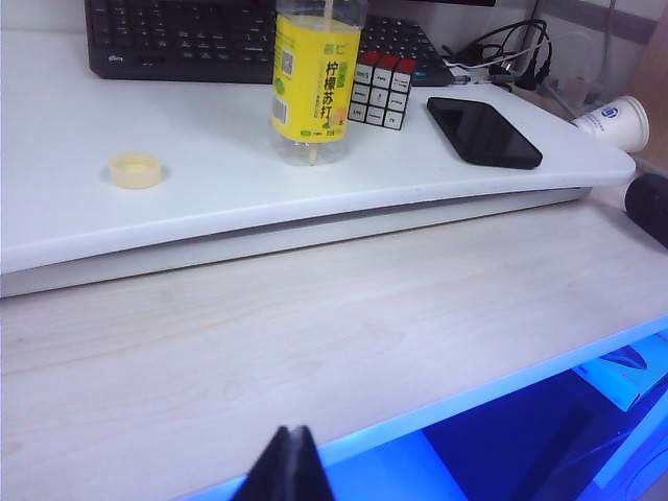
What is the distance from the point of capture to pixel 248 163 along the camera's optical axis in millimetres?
386

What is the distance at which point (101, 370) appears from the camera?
271mm

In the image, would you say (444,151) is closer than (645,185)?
Yes

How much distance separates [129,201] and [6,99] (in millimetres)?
198

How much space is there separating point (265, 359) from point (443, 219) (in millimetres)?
230

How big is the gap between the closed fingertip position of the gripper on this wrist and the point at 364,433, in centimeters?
18.7

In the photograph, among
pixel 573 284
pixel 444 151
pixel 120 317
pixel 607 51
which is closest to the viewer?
pixel 120 317

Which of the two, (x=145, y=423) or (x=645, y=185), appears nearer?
(x=145, y=423)

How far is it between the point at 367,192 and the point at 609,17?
26.45 inches

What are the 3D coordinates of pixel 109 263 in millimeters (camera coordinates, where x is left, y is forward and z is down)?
(154, 313, 8)

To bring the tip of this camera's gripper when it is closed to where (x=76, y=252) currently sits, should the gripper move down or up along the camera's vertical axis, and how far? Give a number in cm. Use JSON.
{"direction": "up", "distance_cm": 3.8}

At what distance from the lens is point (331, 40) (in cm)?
34.2

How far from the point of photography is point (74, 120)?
0.40 meters

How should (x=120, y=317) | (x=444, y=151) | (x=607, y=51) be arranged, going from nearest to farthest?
1. (x=120, y=317)
2. (x=444, y=151)
3. (x=607, y=51)

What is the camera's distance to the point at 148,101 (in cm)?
45.2

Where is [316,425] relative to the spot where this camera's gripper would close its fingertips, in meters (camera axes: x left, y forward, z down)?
(0.005, 0.171, 0.059)

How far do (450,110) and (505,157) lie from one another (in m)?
0.11

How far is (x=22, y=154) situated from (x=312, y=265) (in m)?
0.22

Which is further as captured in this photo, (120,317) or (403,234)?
(403,234)

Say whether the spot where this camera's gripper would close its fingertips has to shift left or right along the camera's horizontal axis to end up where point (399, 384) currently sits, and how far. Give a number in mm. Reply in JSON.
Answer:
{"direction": "right", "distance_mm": 45}

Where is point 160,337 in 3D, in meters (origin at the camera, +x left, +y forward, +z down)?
(0.114, 0.297, 0.054)

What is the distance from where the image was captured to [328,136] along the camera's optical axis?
0.39m

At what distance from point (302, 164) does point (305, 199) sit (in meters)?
0.05

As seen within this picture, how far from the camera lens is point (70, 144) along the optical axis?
0.36m

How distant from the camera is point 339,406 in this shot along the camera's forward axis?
0.913ft

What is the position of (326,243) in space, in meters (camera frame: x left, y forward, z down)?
(0.014, 0.406, -0.007)

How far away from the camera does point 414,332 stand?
0.34m
